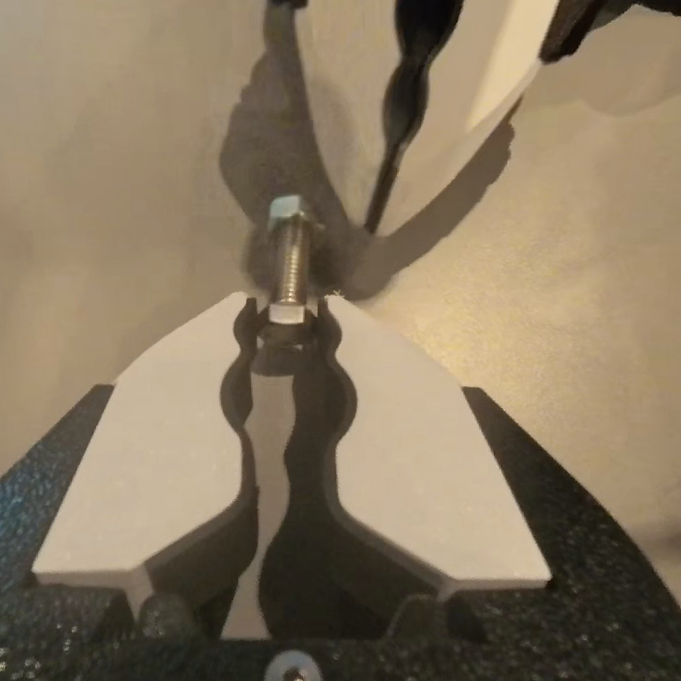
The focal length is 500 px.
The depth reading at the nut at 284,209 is 0.149 metres.
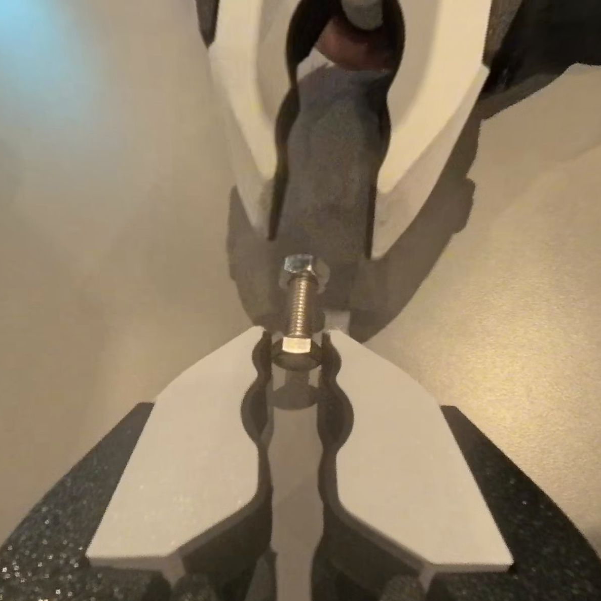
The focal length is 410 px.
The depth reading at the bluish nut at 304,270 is 0.149 metres.
